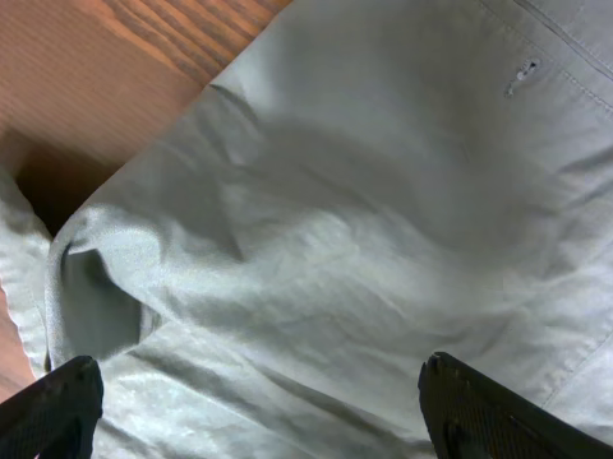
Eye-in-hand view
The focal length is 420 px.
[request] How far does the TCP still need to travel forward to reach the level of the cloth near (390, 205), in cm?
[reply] 15.4
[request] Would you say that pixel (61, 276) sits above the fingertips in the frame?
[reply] yes
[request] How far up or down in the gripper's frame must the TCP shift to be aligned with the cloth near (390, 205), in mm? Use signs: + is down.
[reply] 23
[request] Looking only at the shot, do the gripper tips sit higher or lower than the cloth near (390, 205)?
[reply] lower
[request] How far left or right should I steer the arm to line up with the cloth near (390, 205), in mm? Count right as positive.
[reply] 76
